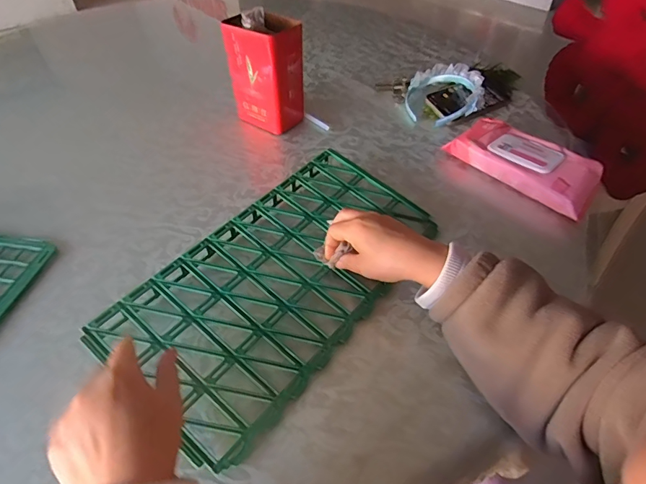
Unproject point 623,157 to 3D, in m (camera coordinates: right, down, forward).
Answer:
(0.775, -0.218, 1.054)

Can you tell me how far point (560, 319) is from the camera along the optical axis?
14.01 inches

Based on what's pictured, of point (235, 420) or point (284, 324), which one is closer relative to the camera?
point (235, 420)

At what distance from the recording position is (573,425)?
0.334 m

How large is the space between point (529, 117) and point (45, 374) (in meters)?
0.766

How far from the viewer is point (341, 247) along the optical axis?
0.469 metres

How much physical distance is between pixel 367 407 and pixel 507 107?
1.917 ft

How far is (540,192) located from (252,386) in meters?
0.439

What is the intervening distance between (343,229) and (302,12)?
75.5 cm

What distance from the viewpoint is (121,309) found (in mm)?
436

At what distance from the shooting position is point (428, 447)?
386 mm

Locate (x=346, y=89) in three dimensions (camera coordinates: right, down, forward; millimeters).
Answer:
(45, -284, 772)

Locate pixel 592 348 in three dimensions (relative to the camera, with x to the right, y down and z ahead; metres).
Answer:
(0.225, 0.088, 0.349)

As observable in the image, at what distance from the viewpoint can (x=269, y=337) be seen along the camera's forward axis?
1.429 ft

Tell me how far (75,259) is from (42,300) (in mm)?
60

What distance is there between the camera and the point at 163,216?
56.3 cm

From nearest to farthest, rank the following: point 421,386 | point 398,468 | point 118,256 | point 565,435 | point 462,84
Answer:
point 565,435 → point 398,468 → point 421,386 → point 118,256 → point 462,84

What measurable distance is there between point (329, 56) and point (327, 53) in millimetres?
16

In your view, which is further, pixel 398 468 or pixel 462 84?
pixel 462 84

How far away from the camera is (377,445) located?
385 millimetres

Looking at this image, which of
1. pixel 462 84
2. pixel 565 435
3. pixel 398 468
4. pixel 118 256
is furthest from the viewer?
pixel 462 84

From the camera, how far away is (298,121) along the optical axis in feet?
2.271
